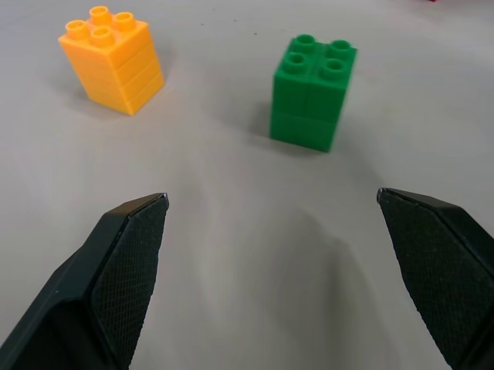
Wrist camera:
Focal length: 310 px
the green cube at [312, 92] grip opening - 3.2 centimeters.
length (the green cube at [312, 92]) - 4.9 centimeters.
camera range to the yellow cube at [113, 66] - 15.1 centimeters.
